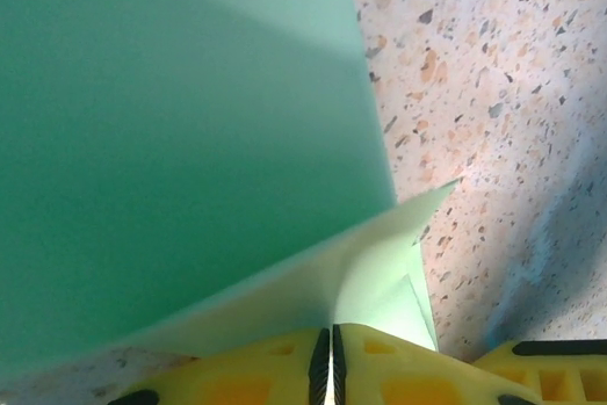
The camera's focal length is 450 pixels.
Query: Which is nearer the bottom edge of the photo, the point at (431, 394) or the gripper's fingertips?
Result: The point at (431, 394).
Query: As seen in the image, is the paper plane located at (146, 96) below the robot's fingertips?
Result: No.
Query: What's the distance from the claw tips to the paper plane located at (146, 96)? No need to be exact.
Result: 6 cm.
